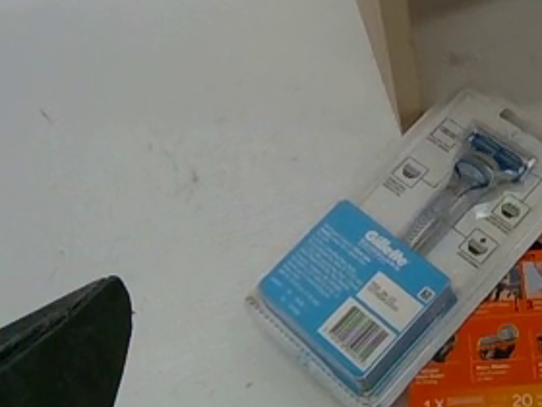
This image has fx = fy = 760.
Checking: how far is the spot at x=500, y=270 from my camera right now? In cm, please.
Looks like 39.4 centimeters.
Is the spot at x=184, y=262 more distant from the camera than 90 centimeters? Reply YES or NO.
NO
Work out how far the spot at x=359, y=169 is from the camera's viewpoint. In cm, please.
I'd estimate 47.8 centimeters.
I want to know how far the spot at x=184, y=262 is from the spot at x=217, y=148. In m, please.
approx 0.083 meters
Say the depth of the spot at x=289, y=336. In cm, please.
It's about 41.2 centimeters away.
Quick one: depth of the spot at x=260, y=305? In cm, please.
Close to 42.8 centimeters.
